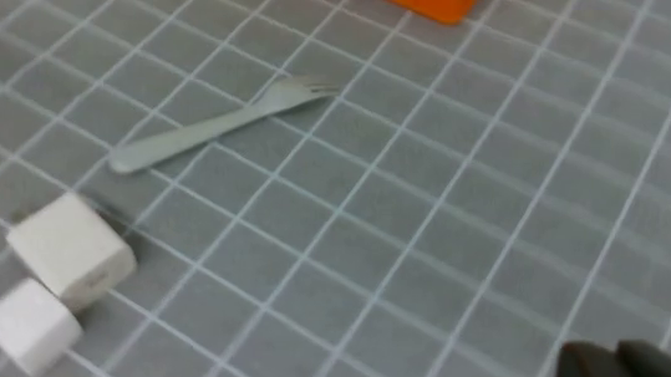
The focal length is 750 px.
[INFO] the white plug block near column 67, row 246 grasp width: 2.3 inches
